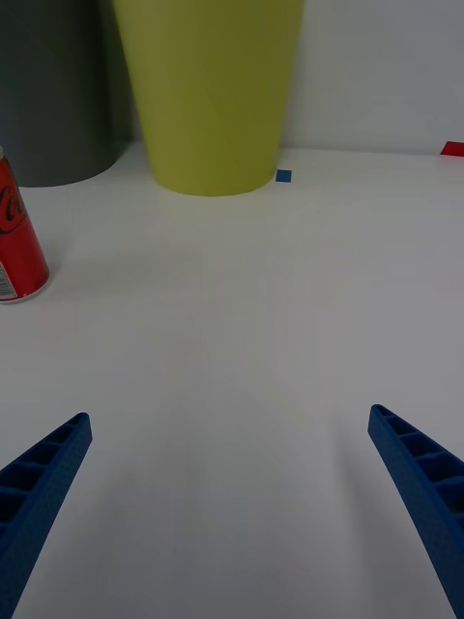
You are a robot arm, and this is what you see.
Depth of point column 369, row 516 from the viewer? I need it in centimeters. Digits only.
17.8

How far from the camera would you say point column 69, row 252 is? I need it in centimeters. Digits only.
34.1

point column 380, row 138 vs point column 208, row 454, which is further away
point column 380, row 138

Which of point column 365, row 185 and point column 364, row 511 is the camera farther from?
point column 365, row 185

